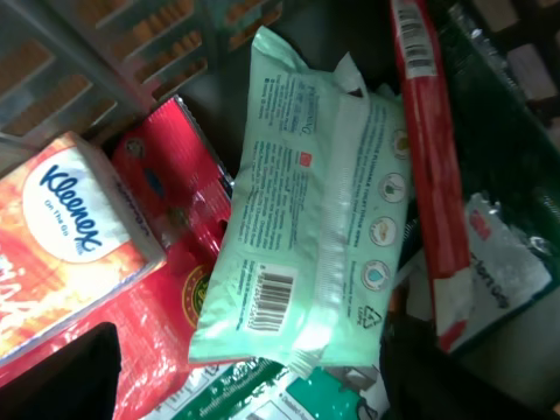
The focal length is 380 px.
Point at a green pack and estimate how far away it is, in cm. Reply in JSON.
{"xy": [298, 295], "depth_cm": 14.5}
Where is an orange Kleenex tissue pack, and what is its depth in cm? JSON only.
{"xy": [47, 245], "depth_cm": 11.8}
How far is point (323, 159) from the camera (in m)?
0.153
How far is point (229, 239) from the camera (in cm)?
14.5
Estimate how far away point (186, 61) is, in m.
0.137
